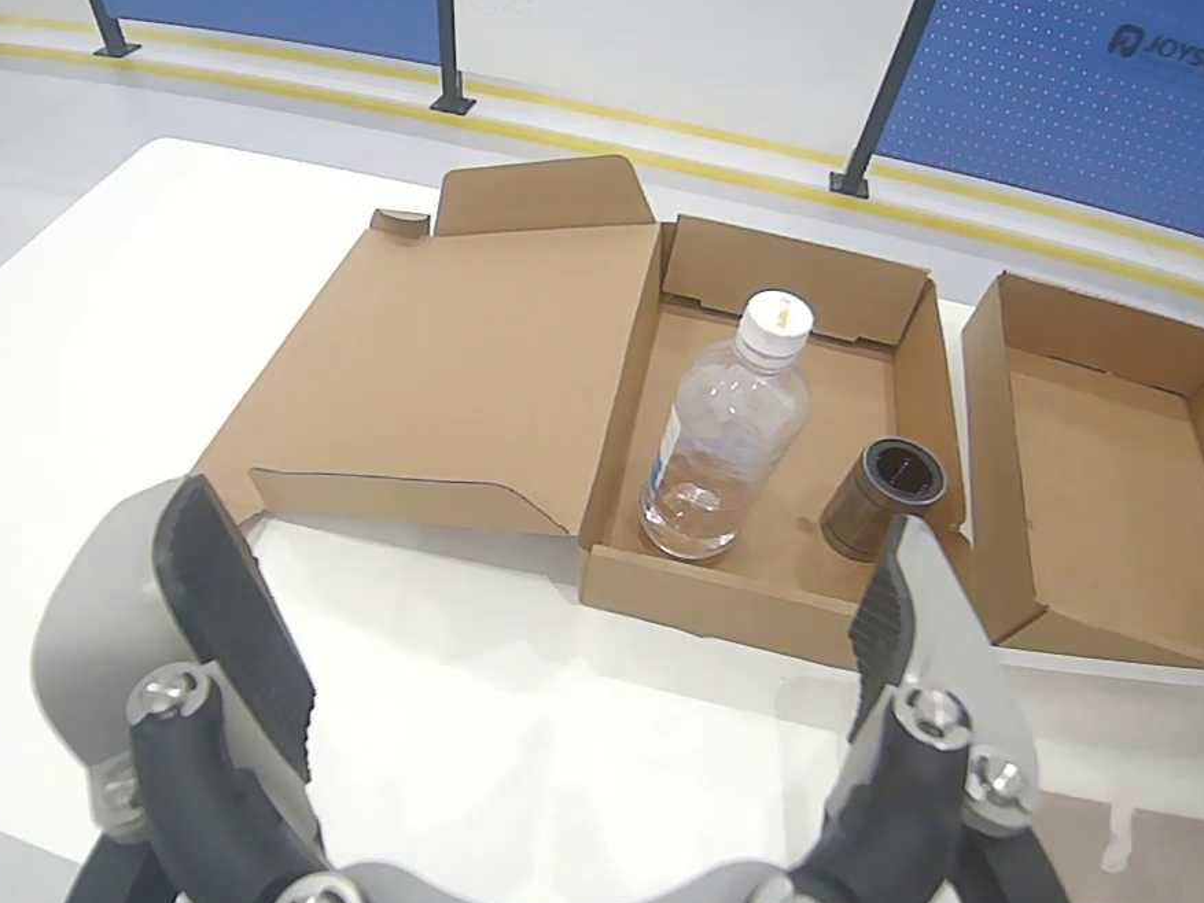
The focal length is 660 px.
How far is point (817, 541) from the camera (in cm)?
43.7
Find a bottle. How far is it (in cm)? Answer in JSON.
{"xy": [739, 409], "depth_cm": 31.6}
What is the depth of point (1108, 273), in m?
2.018
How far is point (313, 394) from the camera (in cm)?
46.9
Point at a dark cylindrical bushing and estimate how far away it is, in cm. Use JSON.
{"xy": [897, 474], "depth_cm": 40.0}
